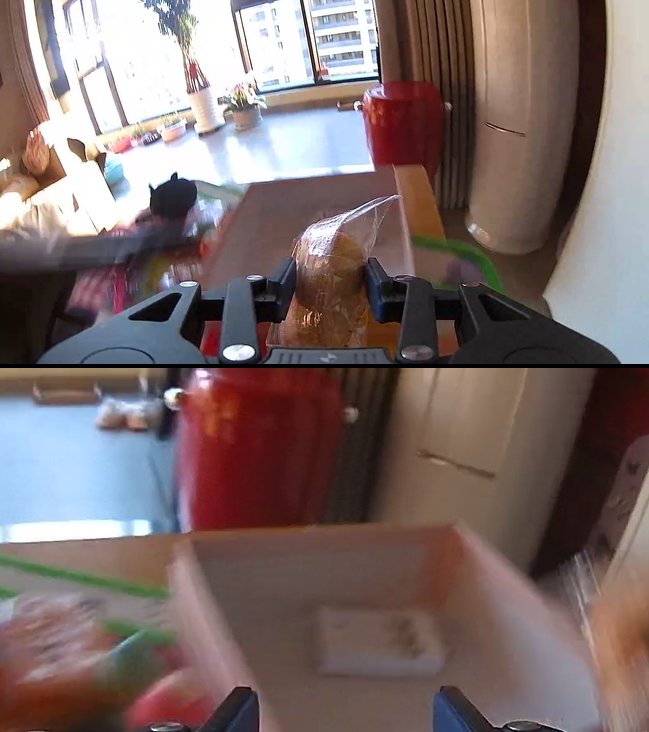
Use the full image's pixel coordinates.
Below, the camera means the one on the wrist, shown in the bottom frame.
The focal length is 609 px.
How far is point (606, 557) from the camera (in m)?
1.091
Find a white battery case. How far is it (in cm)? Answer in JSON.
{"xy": [381, 640], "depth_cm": 36.2}
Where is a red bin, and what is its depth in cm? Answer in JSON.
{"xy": [257, 441], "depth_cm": 86.9}
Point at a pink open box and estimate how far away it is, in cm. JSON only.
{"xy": [513, 594], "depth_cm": 36.5}
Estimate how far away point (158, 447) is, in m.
1.691
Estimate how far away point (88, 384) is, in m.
2.391
